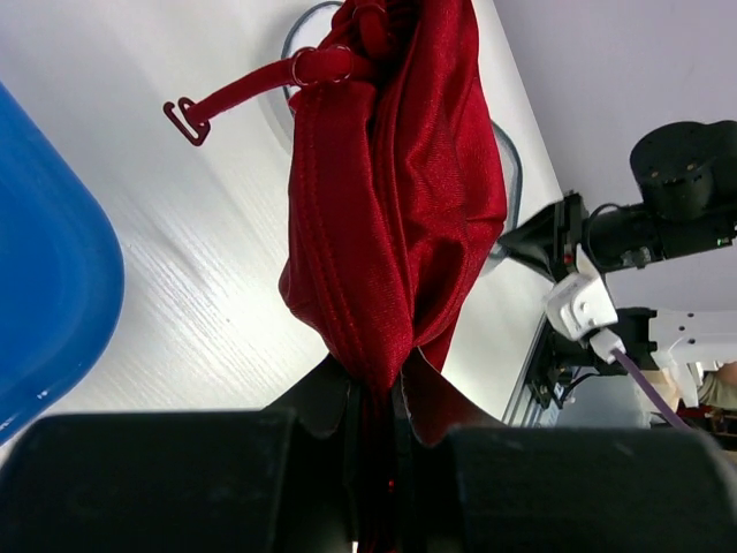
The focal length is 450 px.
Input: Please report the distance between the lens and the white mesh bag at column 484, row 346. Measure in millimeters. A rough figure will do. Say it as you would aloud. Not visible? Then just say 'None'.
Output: None
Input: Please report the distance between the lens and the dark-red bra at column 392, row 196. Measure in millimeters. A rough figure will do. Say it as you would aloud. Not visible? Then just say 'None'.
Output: ninety-eight millimetres
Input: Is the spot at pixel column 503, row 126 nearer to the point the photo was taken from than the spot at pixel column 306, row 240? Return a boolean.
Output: false
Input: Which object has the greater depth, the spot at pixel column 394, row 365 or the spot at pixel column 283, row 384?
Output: the spot at pixel column 283, row 384
